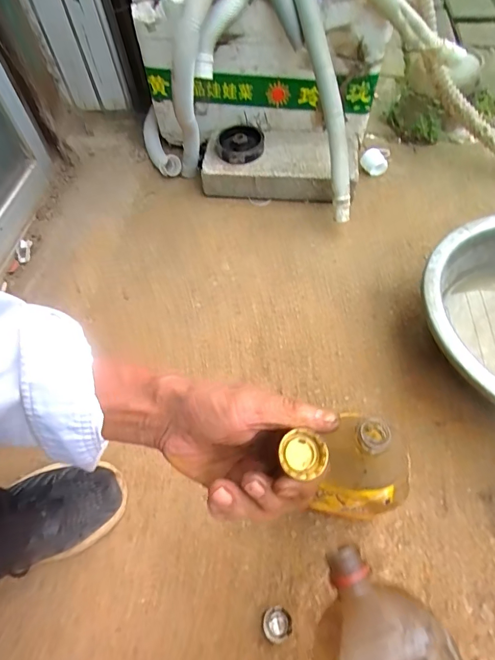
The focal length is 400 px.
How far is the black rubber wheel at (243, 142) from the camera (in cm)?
76.9
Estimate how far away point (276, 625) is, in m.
0.416
